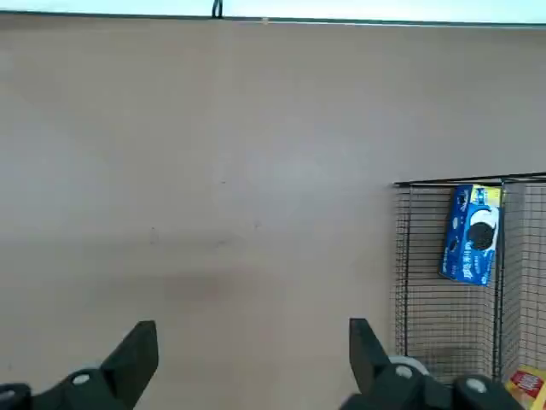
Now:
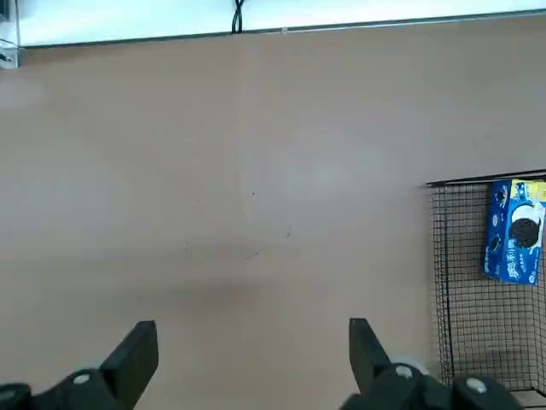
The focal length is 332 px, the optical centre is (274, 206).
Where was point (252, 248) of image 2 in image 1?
[220, 237]
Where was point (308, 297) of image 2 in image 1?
[272, 289]
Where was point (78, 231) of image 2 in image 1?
[37, 210]
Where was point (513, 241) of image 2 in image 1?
[470, 243]
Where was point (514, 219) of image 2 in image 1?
[472, 223]
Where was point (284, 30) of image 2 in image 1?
[265, 20]
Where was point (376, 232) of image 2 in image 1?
[343, 228]
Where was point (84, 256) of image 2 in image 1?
[42, 237]
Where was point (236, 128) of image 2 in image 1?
[210, 115]
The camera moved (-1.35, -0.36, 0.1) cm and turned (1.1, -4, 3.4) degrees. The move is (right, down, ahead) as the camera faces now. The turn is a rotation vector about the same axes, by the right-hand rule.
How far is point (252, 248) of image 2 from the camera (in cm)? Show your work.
Same point in image 1: (220, 237)
Lens distortion: small
Without the rotation = (220, 237) rotated by (-1.1, 4, -3.4) degrees = (246, 246)
Disparity in x = 246 - 252 = -6 px, too small to triangulate
Depth ≈ 61.7 cm
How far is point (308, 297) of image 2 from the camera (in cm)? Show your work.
Same point in image 1: (272, 289)
Lens distortion: small
Without the rotation = (272, 289) rotated by (-1.1, 4, -3.4) degrees = (300, 295)
Disparity in x = 300 - 308 = -8 px, too small to triangulate
Depth ≈ 61.7 cm
